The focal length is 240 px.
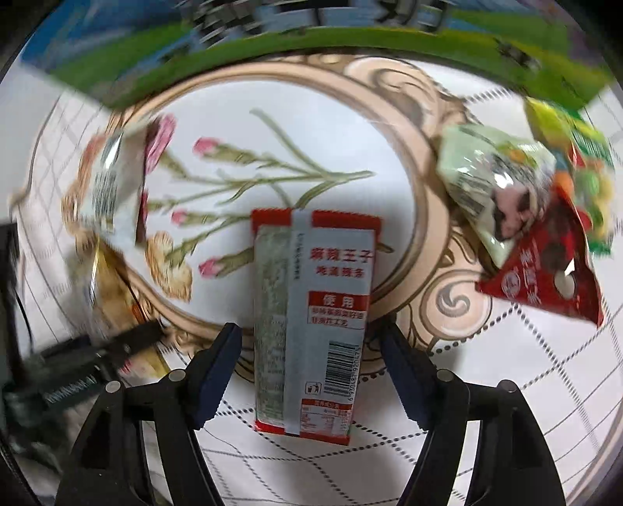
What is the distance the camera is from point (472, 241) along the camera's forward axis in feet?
0.277

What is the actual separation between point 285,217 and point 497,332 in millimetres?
110

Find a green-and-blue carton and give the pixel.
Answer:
[350,35]

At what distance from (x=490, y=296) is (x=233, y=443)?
7.47 inches

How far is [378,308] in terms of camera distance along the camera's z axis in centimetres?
9.7

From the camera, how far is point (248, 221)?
0.101 meters

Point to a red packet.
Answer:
(545, 272)

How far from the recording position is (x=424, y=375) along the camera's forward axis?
6.4 centimetres

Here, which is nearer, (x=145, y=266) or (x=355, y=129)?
(x=355, y=129)

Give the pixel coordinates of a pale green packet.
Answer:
(490, 182)

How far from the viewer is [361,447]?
113mm

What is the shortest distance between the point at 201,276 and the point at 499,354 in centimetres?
15.5

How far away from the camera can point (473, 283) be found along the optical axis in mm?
86

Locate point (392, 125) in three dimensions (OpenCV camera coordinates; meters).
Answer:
(0.033, -0.056, 0.082)

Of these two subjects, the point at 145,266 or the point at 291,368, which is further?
the point at 145,266

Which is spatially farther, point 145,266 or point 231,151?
point 145,266

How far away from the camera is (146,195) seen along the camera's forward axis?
0.362 ft

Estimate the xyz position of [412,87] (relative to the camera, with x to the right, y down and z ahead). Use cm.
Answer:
(4.4, -7.7, 7.7)

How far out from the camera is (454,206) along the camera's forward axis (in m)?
0.083

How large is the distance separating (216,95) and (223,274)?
0.301ft
